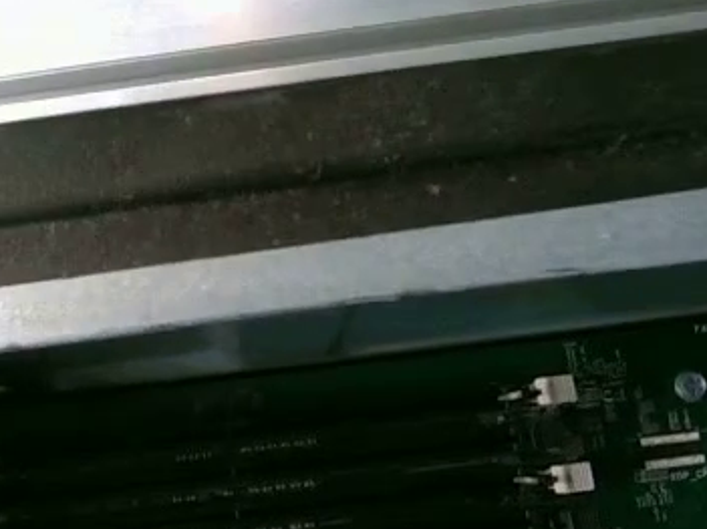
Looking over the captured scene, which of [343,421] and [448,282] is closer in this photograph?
[448,282]

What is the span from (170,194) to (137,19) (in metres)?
0.209

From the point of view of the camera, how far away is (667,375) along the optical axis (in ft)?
0.714

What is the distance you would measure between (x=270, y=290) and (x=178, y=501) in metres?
0.151

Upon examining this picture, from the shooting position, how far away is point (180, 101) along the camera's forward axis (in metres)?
0.063

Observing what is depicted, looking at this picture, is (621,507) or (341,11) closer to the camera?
(621,507)

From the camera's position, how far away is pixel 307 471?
0.660 feet

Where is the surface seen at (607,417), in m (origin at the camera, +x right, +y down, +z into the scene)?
(0.064, 0.039, 0.214)

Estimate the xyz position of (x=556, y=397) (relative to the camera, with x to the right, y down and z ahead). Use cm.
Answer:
(4.7, 3.1, 19.6)

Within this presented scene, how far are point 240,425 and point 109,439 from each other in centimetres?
3.4

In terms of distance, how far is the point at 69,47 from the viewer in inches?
9.69

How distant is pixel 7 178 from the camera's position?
2.40 inches

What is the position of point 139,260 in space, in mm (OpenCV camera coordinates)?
(-17, 0, 62)

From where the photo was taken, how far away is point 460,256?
0.212 ft

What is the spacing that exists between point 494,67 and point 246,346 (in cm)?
12.2

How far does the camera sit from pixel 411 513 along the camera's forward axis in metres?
0.201

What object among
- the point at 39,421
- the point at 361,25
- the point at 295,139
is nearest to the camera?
the point at 295,139

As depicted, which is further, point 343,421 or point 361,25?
point 361,25

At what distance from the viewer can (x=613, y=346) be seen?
0.218m

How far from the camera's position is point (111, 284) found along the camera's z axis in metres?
0.062

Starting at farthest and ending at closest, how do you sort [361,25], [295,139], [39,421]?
[361,25], [39,421], [295,139]

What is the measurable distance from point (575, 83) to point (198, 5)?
0.689 ft

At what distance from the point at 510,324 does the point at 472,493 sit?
0.143 feet
